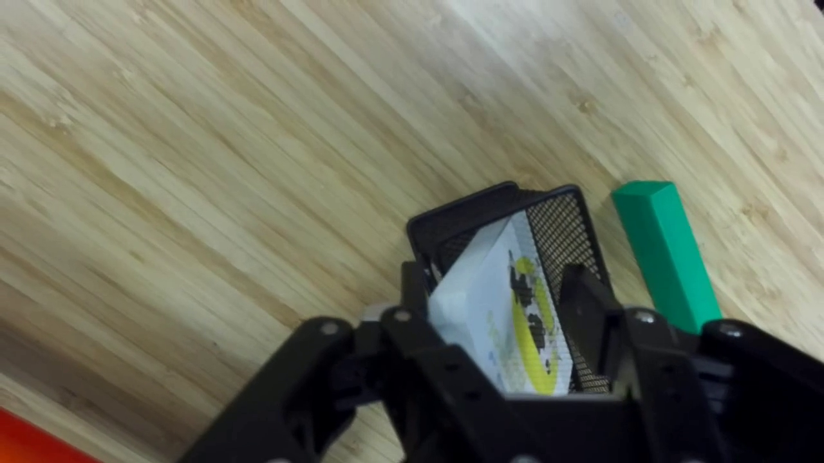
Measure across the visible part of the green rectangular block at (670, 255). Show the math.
Real size ≈ 3.0 cm
Opposite edges: (640, 267), (697, 245)
Apparent size = √((697 - 640)² + (267 - 245)²) = 61 px
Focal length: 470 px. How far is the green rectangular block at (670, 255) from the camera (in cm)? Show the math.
Depth = focal length · real size / apparent size = 470 · 3.0 / 61 = 23.1 cm
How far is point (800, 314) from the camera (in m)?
0.278
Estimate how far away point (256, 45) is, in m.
0.198
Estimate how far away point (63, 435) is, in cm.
20.0
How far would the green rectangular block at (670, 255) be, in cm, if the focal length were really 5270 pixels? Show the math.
Depth = focal length · real size / apparent size = 5270 · 3.0 / 61 = 259.2 cm
